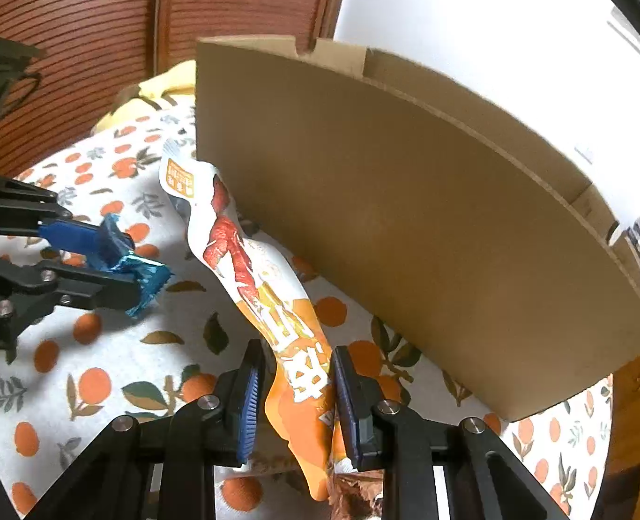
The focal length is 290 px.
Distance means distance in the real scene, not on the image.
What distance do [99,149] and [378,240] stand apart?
12.41 inches

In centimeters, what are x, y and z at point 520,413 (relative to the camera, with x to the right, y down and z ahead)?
(13.0, 9.3, 13.0)

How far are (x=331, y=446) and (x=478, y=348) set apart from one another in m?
0.093

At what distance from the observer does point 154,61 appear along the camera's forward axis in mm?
557

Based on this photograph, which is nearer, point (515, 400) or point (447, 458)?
point (447, 458)

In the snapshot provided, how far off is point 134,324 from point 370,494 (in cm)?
14.8

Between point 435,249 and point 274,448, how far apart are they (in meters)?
0.117

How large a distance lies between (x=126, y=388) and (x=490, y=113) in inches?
15.16

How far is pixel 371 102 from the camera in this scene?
10.1 centimetres

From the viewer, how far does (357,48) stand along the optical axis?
268mm

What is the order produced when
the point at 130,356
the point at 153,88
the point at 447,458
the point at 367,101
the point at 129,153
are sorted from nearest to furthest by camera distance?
the point at 447,458, the point at 367,101, the point at 130,356, the point at 129,153, the point at 153,88

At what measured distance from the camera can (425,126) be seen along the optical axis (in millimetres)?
94

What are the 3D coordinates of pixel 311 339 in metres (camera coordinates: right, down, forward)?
(-0.003, 0.032, 0.113)

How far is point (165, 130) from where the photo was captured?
11.11 inches

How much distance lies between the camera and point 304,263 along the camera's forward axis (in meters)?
0.191

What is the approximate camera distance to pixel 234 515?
8.6 centimetres

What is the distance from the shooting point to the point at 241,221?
206mm

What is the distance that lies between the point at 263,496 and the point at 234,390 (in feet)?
0.219

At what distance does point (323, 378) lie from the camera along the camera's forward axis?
0.103 m

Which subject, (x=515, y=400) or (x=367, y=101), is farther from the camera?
(x=515, y=400)

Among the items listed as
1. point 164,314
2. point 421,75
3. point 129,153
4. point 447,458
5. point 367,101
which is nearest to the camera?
point 447,458

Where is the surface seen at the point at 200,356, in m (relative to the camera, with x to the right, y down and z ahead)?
(-0.062, 0.050, 0.134)

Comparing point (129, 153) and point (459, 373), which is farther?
point (129, 153)
